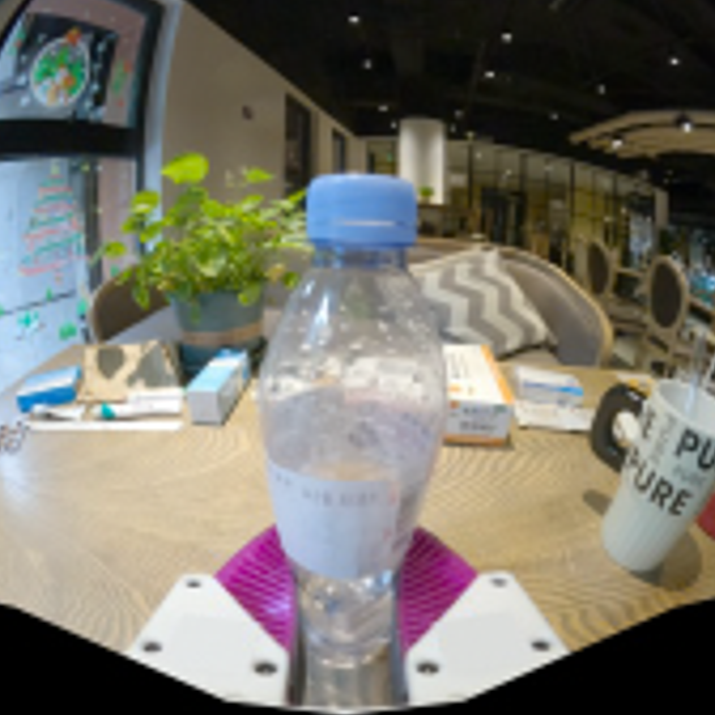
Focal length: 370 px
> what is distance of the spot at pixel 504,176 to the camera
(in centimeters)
About 537.8 cm.
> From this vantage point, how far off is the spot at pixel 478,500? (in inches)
About 11.1 in.
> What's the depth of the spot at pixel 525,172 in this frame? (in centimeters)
About 526.3 cm.
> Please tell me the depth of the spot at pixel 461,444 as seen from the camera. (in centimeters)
About 35.7 cm.
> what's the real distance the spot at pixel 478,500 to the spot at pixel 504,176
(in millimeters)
About 6463 mm.
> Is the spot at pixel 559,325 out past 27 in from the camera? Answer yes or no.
Yes.
